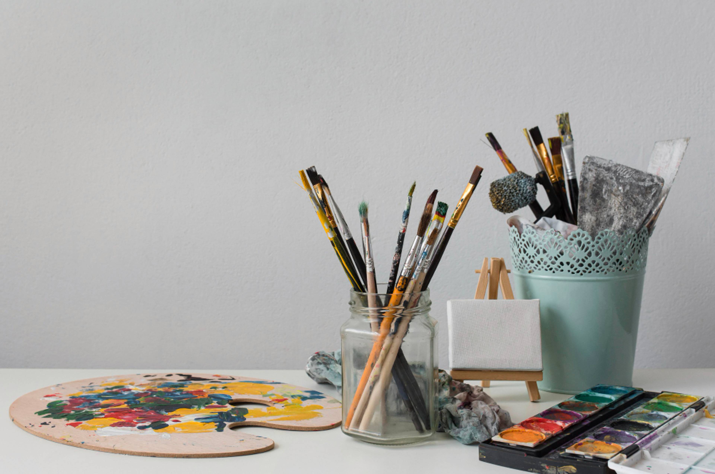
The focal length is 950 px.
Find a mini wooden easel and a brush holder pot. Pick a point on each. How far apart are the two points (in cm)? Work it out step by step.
Mini wooden easel: pixel (494, 286), depth ~ 93.7 cm
Brush holder pot: pixel (582, 302), depth ~ 87.7 cm
Difference in the image plane ~ 7.4 cm
Depth difference = 93.7 - 87.7 = 6.0 cm
Distance = sqrt(difference in the image plane**2 + depth difference**2) = sqrt(7.4**2 + 6.0**2) = 9.5 cm
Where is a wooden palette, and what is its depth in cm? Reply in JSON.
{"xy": [170, 413], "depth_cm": 80.9}
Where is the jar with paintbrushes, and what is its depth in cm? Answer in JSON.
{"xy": [388, 318], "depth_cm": 74.7}
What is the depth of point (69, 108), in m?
1.238
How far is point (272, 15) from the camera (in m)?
1.210
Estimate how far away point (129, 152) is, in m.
1.236
